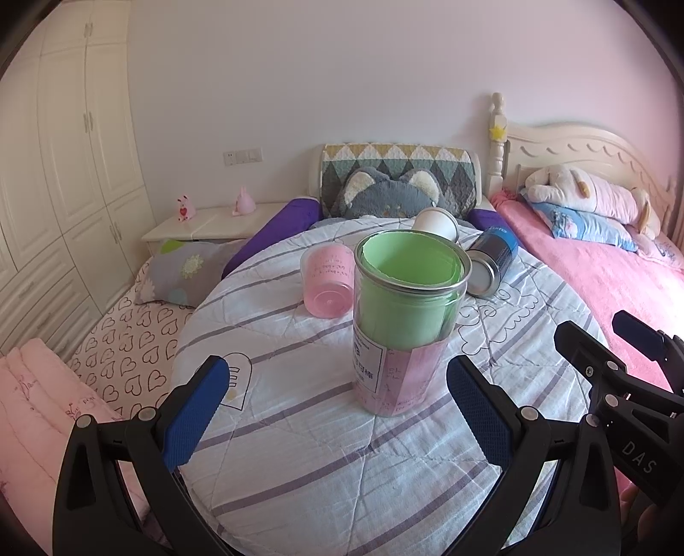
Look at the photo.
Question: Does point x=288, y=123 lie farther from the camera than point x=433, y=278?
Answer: yes

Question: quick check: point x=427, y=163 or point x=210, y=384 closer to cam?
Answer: point x=210, y=384

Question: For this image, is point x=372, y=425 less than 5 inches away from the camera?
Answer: no

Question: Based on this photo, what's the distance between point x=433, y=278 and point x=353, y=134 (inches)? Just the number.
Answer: 46.3

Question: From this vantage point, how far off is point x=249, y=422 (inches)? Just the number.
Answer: 7.3

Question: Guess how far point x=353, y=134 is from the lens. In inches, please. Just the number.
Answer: 43.5

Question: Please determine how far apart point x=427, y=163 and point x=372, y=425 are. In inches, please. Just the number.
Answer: 41.1

